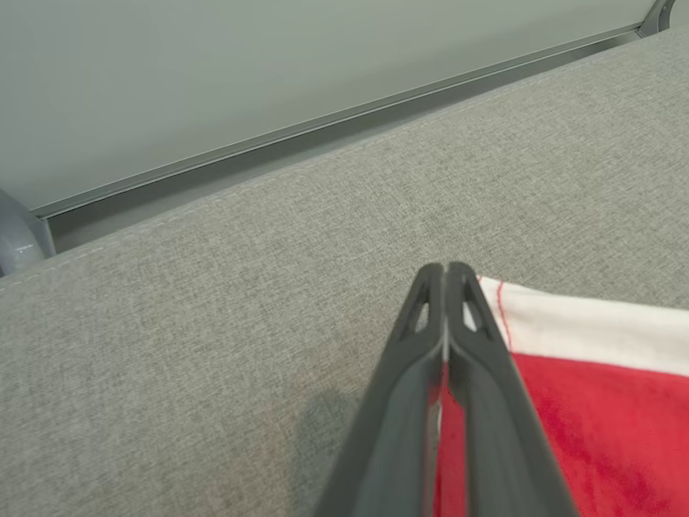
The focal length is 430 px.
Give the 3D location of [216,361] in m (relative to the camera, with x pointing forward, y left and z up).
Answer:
(0.147, 0.040, -0.033)

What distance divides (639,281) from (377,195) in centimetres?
10.7

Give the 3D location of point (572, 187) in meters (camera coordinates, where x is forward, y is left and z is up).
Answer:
(0.168, -0.096, 0.030)

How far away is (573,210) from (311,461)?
0.437ft

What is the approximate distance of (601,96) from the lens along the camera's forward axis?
0.644 ft

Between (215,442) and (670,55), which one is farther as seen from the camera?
(670,55)

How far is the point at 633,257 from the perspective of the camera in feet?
0.488

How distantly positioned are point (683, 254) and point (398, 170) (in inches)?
4.77

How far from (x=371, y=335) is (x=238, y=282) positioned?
2.01 inches

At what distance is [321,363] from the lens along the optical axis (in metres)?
0.142

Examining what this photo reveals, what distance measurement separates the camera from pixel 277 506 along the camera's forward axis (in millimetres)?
124

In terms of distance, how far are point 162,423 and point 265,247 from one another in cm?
6.5

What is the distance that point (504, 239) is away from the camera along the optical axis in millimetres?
158

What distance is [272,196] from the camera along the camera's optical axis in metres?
0.179

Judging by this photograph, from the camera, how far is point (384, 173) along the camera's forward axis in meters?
0.182

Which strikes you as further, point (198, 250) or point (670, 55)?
point (670, 55)

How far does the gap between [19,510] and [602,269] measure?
0.196 meters

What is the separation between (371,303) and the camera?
5.93 inches

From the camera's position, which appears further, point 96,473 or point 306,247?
point 306,247

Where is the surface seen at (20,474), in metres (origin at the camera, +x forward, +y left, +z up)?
(0.135, 0.090, -0.061)

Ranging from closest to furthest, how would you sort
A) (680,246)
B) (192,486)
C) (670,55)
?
(192,486)
(680,246)
(670,55)

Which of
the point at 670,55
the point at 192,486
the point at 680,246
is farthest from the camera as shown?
the point at 670,55

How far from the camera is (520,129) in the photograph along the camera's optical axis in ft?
0.620
